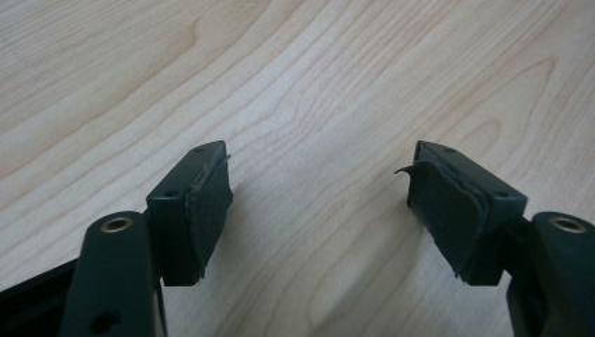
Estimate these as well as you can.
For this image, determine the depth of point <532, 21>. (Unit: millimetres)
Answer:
148 millimeters
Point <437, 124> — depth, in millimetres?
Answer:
122 millimeters
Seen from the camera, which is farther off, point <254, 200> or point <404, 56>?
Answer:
point <404, 56>
